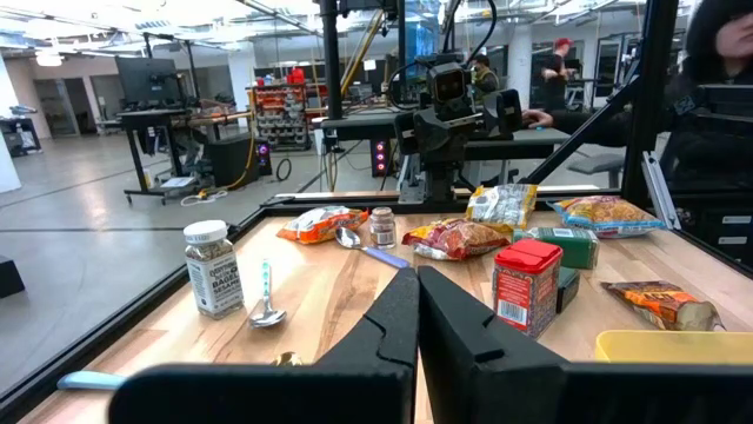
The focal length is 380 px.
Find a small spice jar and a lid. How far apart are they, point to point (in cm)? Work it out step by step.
Small spice jar: at (210, 253), depth ~ 42.8 cm
Lid: at (205, 231), depth ~ 42.5 cm
Gap across the image ~ 2.6 cm
Depth gap = 42.8 - 42.5 = 0.3 cm
Distance = sqrt(gap across the image**2 + depth gap**2) = sqrt(2.6**2 + 0.3**2) = 2.6 cm
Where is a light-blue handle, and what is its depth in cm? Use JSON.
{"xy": [92, 381], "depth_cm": 34.3}
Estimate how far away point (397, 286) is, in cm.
9.1
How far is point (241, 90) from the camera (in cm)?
500.9
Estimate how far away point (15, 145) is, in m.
5.001
